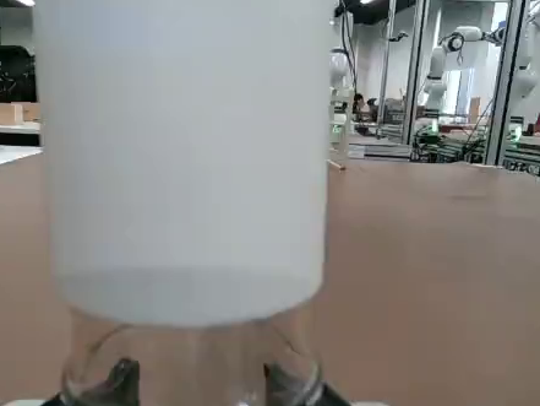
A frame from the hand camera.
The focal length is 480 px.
the white lid @ (183, 106) camera depth - 9.0 cm
the white lid @ (183, 106) distance from pixel (276, 360) - 6.3 cm
greater camera distance (pixel (416, 264), pixel (197, 214)) - pixel (416, 264)
farthest of pixel (243, 220) and pixel (385, 167) - pixel (385, 167)
depth order pixel (276, 360) vs pixel (412, 352) - farther - pixel (412, 352)
range pixel (243, 220) to pixel (197, 214) - 0.9 cm
